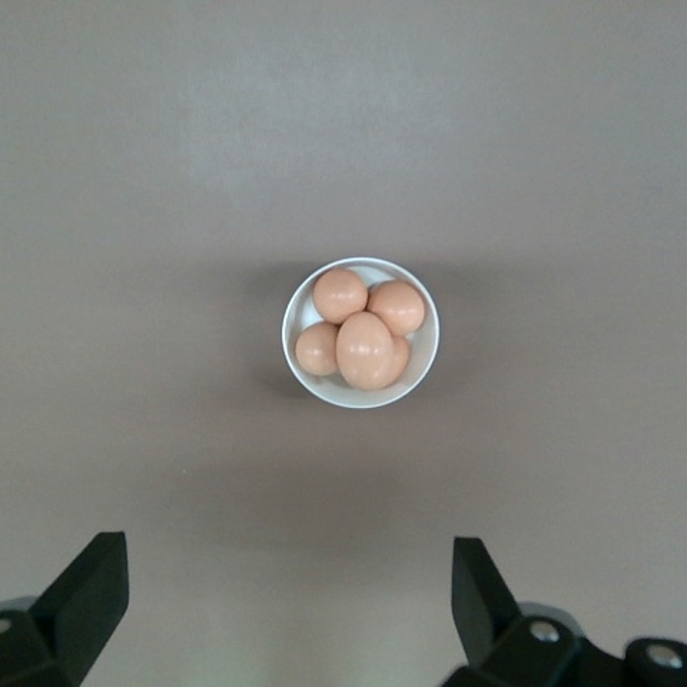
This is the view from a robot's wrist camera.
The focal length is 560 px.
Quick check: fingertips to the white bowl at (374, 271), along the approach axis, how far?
28.3 cm
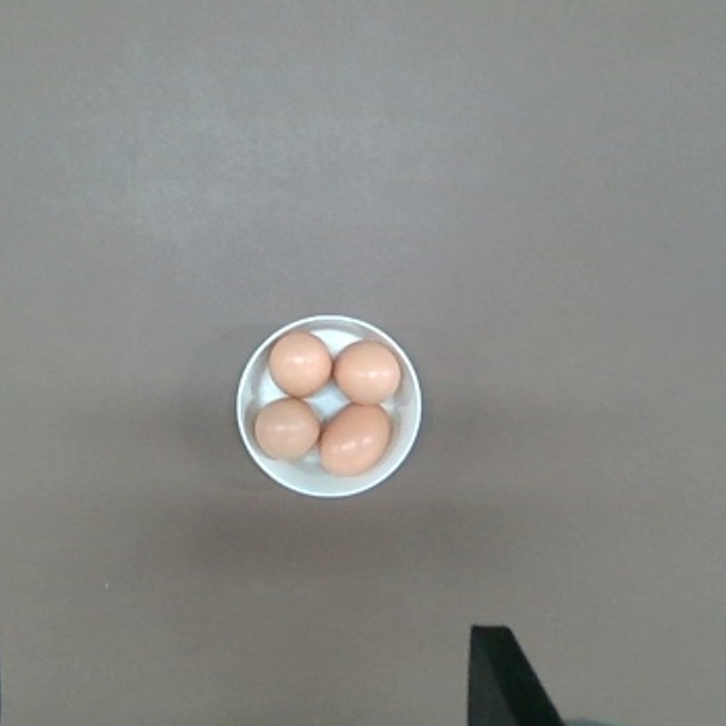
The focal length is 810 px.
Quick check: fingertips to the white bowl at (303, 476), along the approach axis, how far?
36.5 cm
